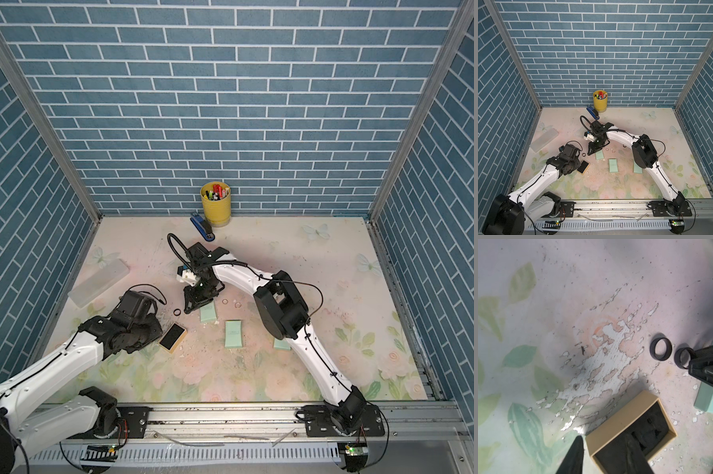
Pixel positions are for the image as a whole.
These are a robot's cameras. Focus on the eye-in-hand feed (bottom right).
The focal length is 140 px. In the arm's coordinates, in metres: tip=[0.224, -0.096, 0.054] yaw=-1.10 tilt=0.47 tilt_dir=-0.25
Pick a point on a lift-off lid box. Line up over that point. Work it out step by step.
Lift-off lid box: at (626, 418)
Spot straight below the gripper: (589, 408)
Gap right in the picture ≈ 0.029 m
Gap up in the picture ≈ -0.005 m
Picture right, in the arm's axes = (cos(yaw), sin(yaw)) = (cos(-1.10), sin(-1.10)) = (0.454, -0.891)
Picture up, in the arm's axes = (-sin(yaw), cos(yaw)) = (0.891, 0.454)
Move = gap right × picture right + gap up × picture up = 0.029 × (0.454, -0.891) + (-0.005) × (0.891, 0.454) = (0.009, -0.028) m
Goal = tip + move = (0.224, -0.096) + (0.009, -0.028) = (0.233, -0.124) m
Length of the move = √(0.009² + (-0.028)²) = 0.029 m
Lined up before moving (within 0.02 m)? 0.029 ≥ 0.02, so no
